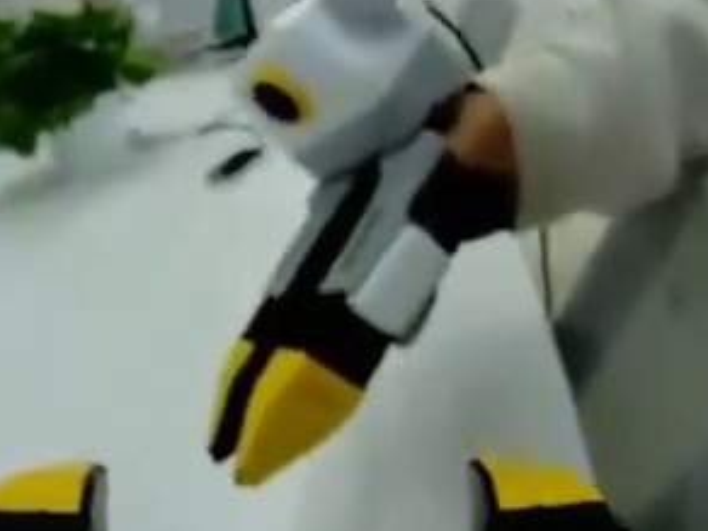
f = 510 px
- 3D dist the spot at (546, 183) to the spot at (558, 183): 0.6 centimeters
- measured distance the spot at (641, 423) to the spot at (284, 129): 25.5 centimeters
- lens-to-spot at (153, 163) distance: 76.4 centimeters
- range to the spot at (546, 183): 20.4 centimeters
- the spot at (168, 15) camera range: 426.9 centimeters
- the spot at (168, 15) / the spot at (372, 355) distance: 505.9 centimeters
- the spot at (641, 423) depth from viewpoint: 26.2 centimeters
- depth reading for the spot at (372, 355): 16.7 centimeters
